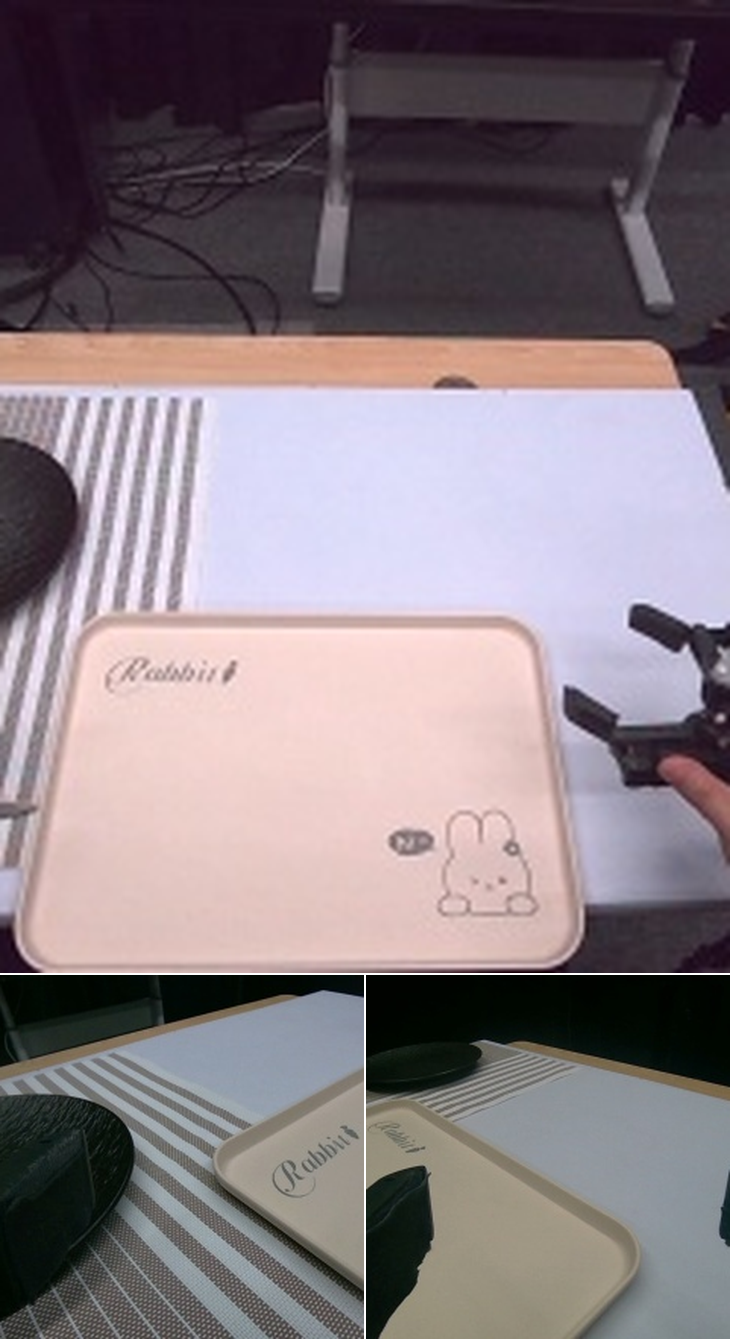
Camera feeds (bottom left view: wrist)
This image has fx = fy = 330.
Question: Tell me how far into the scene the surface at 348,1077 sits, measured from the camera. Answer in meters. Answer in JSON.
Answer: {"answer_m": 0.317}

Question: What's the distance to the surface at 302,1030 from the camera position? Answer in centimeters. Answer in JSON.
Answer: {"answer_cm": 49.1}

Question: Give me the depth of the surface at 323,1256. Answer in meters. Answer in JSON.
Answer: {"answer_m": 0.164}

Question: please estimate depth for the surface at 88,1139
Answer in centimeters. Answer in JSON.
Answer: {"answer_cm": 25.4}

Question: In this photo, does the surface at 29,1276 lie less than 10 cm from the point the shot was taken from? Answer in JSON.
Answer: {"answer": true}

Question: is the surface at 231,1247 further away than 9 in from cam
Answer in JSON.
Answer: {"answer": false}

